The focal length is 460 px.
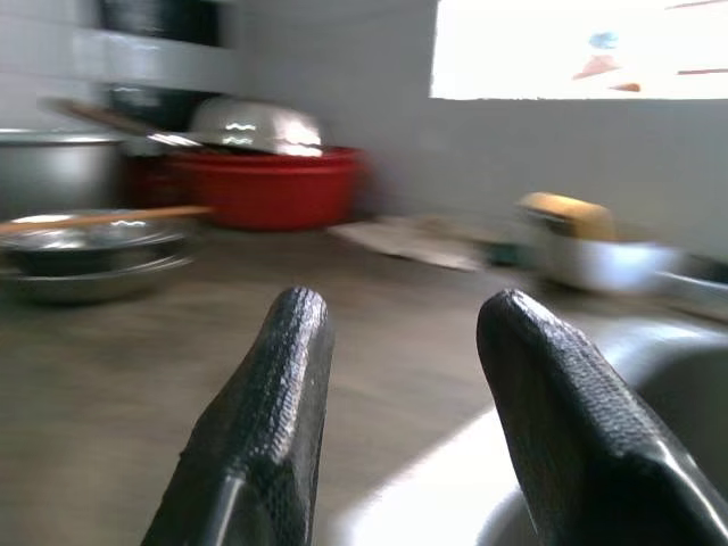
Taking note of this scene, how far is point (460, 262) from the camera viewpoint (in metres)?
0.526

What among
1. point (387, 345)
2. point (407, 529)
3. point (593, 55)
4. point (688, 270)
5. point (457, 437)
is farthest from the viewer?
point (593, 55)

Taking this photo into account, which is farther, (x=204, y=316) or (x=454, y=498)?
(x=204, y=316)

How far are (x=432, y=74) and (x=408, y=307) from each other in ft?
1.546

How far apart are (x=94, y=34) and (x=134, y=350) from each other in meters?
0.836

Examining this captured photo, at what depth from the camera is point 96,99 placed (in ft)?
2.957

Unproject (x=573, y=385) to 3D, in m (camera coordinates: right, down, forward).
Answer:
(0.030, 0.017, 0.065)

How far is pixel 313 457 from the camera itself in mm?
72

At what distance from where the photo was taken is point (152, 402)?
0.249 m

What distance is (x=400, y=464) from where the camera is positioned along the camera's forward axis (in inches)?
8.26

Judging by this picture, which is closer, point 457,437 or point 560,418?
point 560,418

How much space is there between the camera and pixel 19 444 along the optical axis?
21.3 centimetres

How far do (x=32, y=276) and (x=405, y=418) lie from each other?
0.301 m

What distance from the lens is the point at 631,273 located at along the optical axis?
424mm

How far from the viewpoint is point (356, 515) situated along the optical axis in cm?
18.0

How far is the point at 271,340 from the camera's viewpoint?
0.076 metres

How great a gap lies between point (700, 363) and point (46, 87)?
106.0 cm

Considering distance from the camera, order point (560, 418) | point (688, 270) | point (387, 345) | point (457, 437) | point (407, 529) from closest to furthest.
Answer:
1. point (560, 418)
2. point (407, 529)
3. point (457, 437)
4. point (387, 345)
5. point (688, 270)

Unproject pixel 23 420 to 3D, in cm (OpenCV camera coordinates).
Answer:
(-16.7, 7.5, 22.9)

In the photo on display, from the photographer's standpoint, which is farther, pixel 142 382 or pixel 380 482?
pixel 142 382

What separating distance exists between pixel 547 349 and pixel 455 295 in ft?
1.184

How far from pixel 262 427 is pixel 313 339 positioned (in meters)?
0.021

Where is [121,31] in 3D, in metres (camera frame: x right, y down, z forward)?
(-0.466, -0.457, 0.897)
